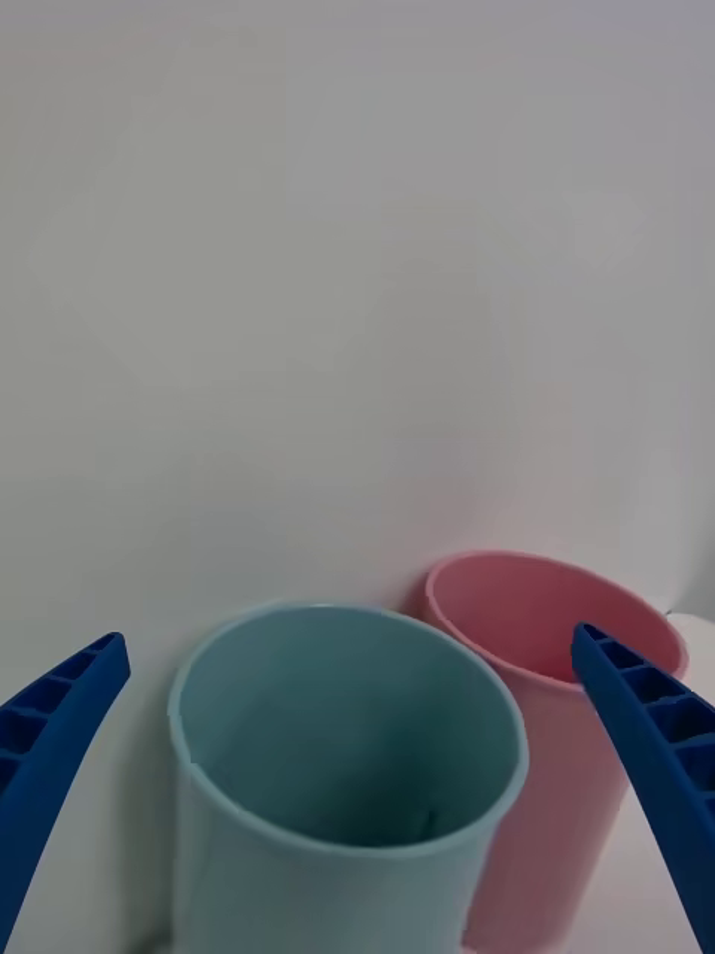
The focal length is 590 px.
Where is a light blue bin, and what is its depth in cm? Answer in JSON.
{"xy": [352, 746], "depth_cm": 36.5}
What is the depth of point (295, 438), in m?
0.31
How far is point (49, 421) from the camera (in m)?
0.23
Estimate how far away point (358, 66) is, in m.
0.26
